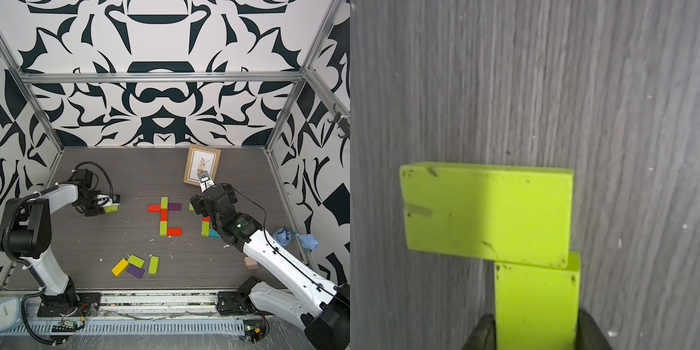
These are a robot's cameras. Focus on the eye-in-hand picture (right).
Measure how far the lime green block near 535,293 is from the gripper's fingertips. 1.0 inches
